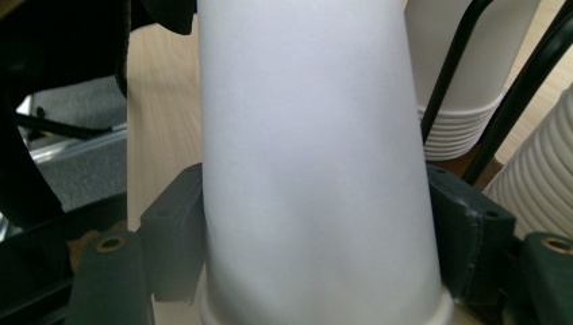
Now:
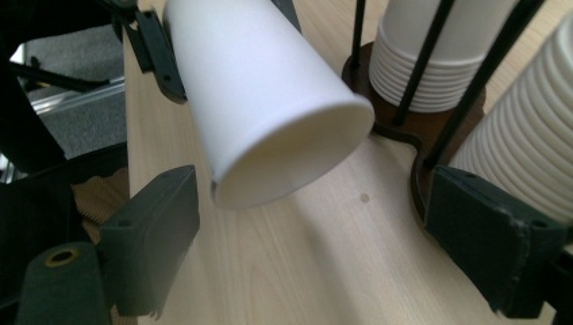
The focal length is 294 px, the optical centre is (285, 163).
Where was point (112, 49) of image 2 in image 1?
[116, 98]
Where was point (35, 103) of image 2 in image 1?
[37, 151]
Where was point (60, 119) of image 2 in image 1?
[60, 167]
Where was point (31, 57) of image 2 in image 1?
[37, 108]
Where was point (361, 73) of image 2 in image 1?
hidden
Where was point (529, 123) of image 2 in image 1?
[562, 180]
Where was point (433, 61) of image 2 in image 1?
[442, 112]
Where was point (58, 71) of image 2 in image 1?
[63, 120]
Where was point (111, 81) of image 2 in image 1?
[113, 128]
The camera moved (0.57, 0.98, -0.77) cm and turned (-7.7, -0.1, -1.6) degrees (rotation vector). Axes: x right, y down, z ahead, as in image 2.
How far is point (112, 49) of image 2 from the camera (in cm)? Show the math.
Same point in image 1: (116, 98)
Lens distortion: small
With the camera's turn undone = (116, 98) rotated by (7.7, 0.1, 1.6) degrees = (112, 50)
Parallax in y = 50 - 49 = 1 px, too small to triangulate
Depth ≈ 133.0 cm
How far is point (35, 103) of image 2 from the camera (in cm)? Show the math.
Same point in image 1: (37, 151)
Lens distortion: small
With the camera's turn undone = (37, 151) rotated by (7.7, 0.1, 1.6) degrees = (35, 104)
Parallax in y = 104 - 103 = 1 px, too small to triangulate
Depth ≈ 118.0 cm
